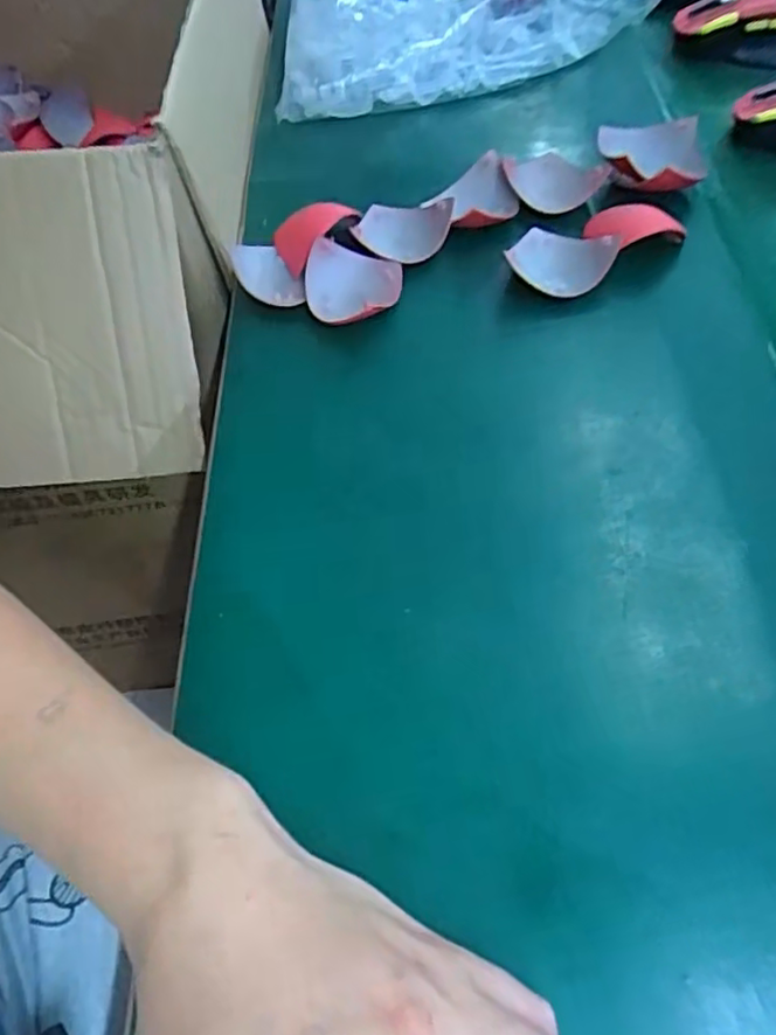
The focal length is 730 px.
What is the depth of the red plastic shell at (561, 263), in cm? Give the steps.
Edge pixels: (503, 252), (613, 265)
Actual size ≈ 6.4 cm
Size in pixels = sqrt((613 - 503)^2 + (265 - 252)^2) = 111 px
Distance = focal length * actual size / size in pixels = 730 * 6.4 / 111 = 42.1 cm
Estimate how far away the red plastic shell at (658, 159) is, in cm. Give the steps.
Edge pixels: (600, 155), (702, 155)
Actual size ≈ 6.5 cm
Size in pixels = 702 - 600 = 102 px
Distance = focal length * actual size / size in pixels = 730 * 6.5 / 102 = 46.5 cm
